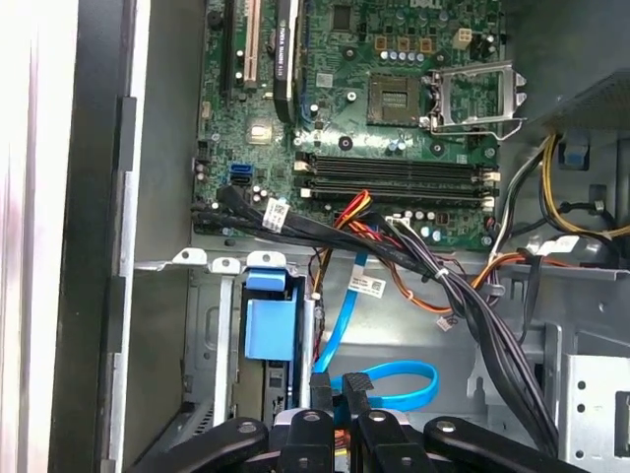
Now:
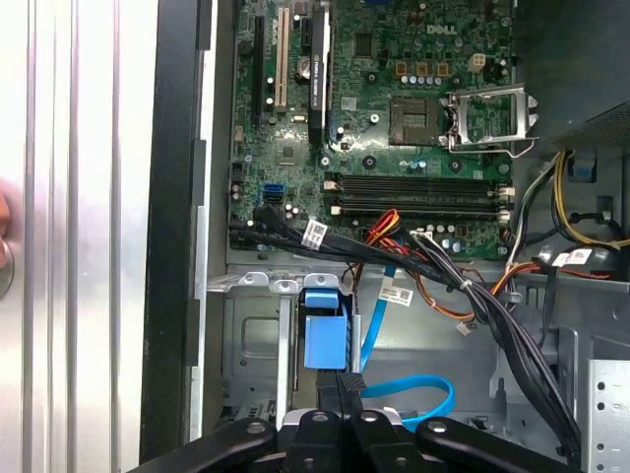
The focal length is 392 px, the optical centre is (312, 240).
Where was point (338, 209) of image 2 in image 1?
[308, 191]
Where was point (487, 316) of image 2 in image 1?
[464, 309]
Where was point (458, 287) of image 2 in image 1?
[433, 276]
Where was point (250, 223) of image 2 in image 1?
[215, 205]
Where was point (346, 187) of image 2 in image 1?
[320, 169]
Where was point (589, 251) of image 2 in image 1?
[575, 239]
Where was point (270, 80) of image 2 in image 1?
[239, 53]
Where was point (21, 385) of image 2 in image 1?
out of view
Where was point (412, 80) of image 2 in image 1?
[393, 56]
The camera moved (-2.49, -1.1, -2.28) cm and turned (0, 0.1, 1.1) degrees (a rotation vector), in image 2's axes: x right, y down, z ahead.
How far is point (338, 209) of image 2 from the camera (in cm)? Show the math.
Same point in image 1: (308, 191)
Lens distortion: small
Corrected for the turn = (308, 191) rotated by (0, -0.1, -1.1) degrees = (306, 191)
Disparity in x = 306 − 338 = -32 px
Pixels from centre = 306 − 312 = -6 px
Depth = (focal length × move right − pixels from centre × move ahead) / disparity = (392 × (-2.49) − (-6) × (-2.28)) / (-32) = (-976.08 − 13.68) / (-32) = -989.76 / (-32) = 30.9 cm
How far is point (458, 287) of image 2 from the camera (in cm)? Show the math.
Same point in image 1: (433, 276)
Lens distortion: small
Corrected for the turn = (433, 276) rotated by (0, -0.1, -1.1) degrees = (433, 274)
Disparity in x = 433 − 458 = -25 px
Pixels from centre = 433 − 312 = 121 px
Depth = (focal length × move right − pixels from centre × move ahead) / disparity = (392 × (-2.49) − 121 × (-2.28)) / (-25) = (-976.08 − (-275.88)) / (-25) = -700.2 / (-25) = 28.0 cm
